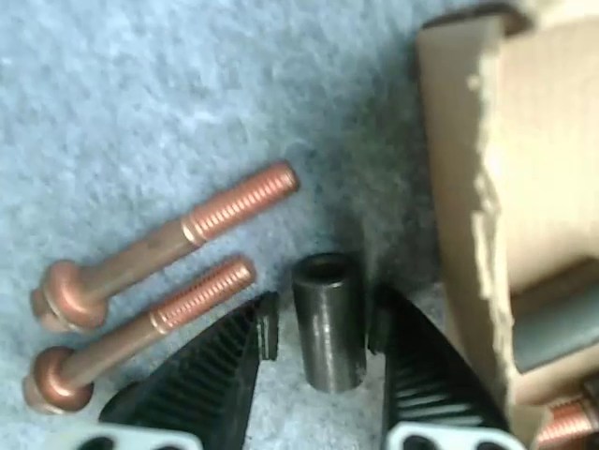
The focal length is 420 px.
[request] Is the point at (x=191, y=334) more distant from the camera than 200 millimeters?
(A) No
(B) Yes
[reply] A
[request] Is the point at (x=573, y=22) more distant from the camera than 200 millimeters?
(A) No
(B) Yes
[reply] A
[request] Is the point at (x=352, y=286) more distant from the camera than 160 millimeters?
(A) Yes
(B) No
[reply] B
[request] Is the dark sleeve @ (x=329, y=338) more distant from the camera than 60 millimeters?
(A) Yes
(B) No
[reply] A
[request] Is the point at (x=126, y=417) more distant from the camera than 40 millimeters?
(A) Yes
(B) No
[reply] A
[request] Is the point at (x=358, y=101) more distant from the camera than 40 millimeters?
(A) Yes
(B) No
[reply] A
